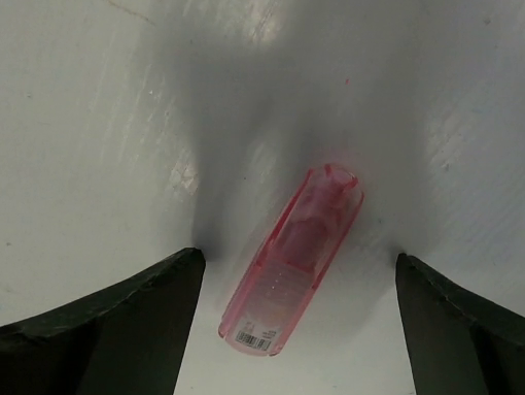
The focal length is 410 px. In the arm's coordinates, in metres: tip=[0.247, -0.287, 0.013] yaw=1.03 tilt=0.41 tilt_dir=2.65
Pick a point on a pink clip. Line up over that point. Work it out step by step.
Pink clip: at (292, 270)
Spot straight below the gripper: (296, 261)
Gap right in the picture ≈ -0.001 m
Gap up in the picture ≈ 0.001 m
Picture right, in the arm's axes = (cos(yaw), sin(yaw)) = (cos(1.03), sin(1.03)) = (0.515, 0.857)
Picture up, in the arm's axes = (-sin(yaw), cos(yaw)) = (-0.857, 0.515)
Move = gap right · picture right + gap up · picture up = -0.001 · (0.515, 0.857) + 0.001 · (-0.857, 0.515) = (-0.001, 0.000) m
New position = tip + move = (0.247, -0.287) + (-0.001, 0.000) = (0.246, -0.287) m
Distance to move = √((-0.001)² + 0.000²) = 0.001 m
Already lined up (within 0.02 m)? 0.001 < 0.02, so yes
